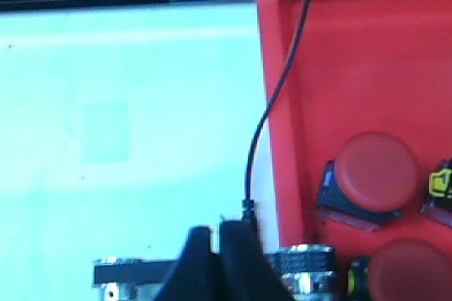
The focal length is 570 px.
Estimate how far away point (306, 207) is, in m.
0.309
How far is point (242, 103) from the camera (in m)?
0.355
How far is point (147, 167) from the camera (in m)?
0.343
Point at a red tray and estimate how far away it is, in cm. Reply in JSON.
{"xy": [443, 52], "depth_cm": 35.8}
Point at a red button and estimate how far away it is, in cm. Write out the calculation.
Location: (376, 167)
Edges: (347, 142), (407, 202)
Size in pixels = √((407 − 347)² + (202 − 142)²) = 85 px
Physical size ≈ 3.7 cm
Depth = focal length × physical size / size in pixels = 570 × 3.7 / 85 = 24.8 cm
